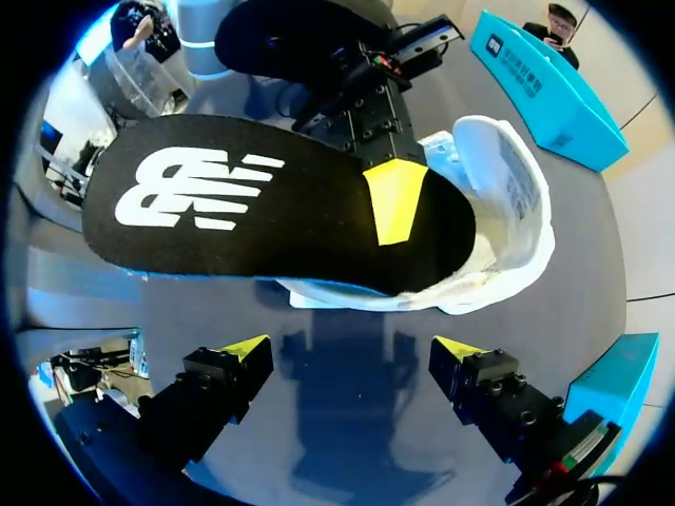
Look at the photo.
Operator: What's the camera's distance to the spot at 423,163? Tell me briefly.
Robot: Roughly 9.2 cm from the viewpoint.
Operator: How far away from the viewer does the spot at 410,284 sit? Tell me briefly.
Robot: Around 11.2 cm.
Operator: Who's closer to the camera, the spot at 246,349 or the spot at 405,436? Tell me briefly.
Robot: The spot at 246,349.
Operator: what is distance of the spot at 382,378 to the camera
Tell me briefly.
Robot: It's 19.4 cm away.
Operator: is the camera less than 40 cm away from the spot at 336,323
Robot: yep
Operator: Guess how far the spot at 226,335 is from the lens. Tell me briefly.
Robot: 20.1 cm.
Operator: Compute the norm of the vector from the spot at 382,378 to the spot at 336,323. Tell me briefly.
Robot: The distance is about 7.3 cm.
